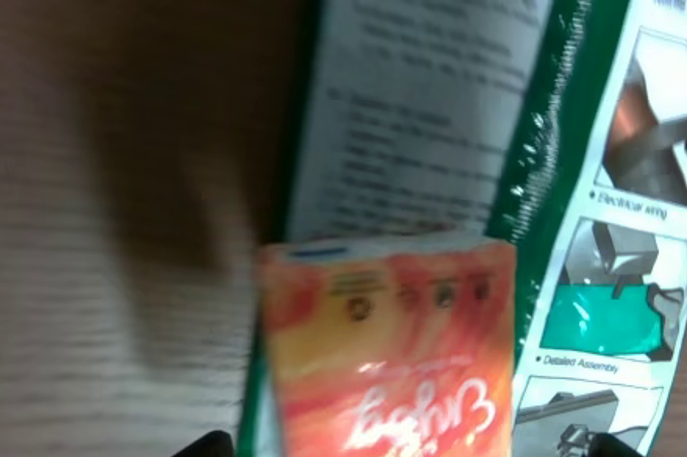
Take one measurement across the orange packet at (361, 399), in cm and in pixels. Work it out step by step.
Real size: about 4.8 cm
Opposite edges: (278, 404), (509, 391)
Apparent size = sqrt((509 - 278)^2 + (404 - 391)^2) = 231 px
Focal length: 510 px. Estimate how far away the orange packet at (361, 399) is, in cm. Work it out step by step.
Depth = focal length * real size / apparent size = 510 * 4.8 / 231 = 10.6 cm
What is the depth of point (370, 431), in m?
0.102
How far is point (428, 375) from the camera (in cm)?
10.1
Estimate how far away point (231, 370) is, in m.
0.134
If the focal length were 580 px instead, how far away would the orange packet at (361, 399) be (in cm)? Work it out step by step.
Depth = focal length * real size / apparent size = 580 * 4.8 / 231 = 12.1 cm
